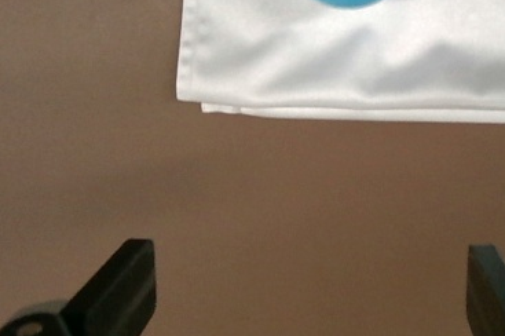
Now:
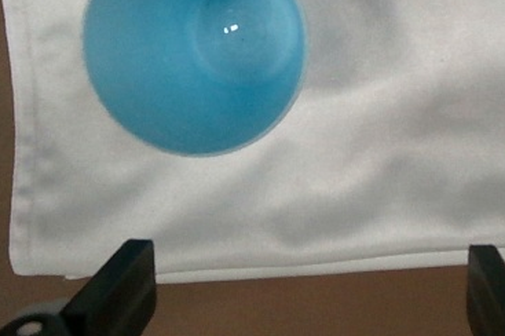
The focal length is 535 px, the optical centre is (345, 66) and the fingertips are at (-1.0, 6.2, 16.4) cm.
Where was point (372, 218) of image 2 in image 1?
[421, 82]
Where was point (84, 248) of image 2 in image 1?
[228, 85]
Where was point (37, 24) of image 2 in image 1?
out of view
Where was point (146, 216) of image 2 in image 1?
[269, 68]
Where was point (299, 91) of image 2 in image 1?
out of view
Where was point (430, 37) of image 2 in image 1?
out of view
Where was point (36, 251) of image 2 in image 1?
[195, 83]
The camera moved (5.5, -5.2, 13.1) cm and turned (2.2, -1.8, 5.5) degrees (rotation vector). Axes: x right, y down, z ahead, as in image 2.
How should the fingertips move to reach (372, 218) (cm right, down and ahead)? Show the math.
In image 1: (421, 82)
Lens distortion: small
With the camera's turn undone = (421, 82) rotated by (-2.2, 1.8, -5.5) degrees = (441, 94)
Disparity in y = 94 - 218 = -124 px
Pixels from centre = 94 - 66 = 28 px
Depth = (focal length × move down - pixels from centre × move ahead) / disparity = (535 × (-5.2) - 28 × 13.1) / (-124) = (-2782 - 366.8) / (-124) = -3148.8 / (-124) = 25.4 cm
Right of the camera = (x - centre x) × depth / focal length = (372 - 345) × 25.4 / 535 = 1.3 cm
Down from the camera = (y - centre y) × depth / focal length = (218 - 66) × 25.4 / 535 = 7.2 cm
Offset = (right, down, depth) - fingertips = (1.3, 7.2, 25.4) - (-1.0, 6.2, 16.4) = (2.3, 1.0, 9.0) cm
Would the fingertips close on that exact spot? no
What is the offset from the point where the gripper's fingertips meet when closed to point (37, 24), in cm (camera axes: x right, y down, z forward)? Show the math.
In image 1: out of view, so can't triangulate
Depth ≈ 26.0 cm
Right of the camera = (x - centre x) × depth / focal length = (37 - 345) × 26.0 / 535 = -15.0 cm
Down from the camera = (y - centre y) × depth / focal length = (24 - 66) × 26.0 / 535 = -2.0 cm
Offset = (right, down, depth) - fingertips = (-15.0, -2.0, 26.0) - (-1.0, 6.2, 16.4) = (-14.0, -8.2, 9.6) cm
Would the fingertips close on that exact spot? no
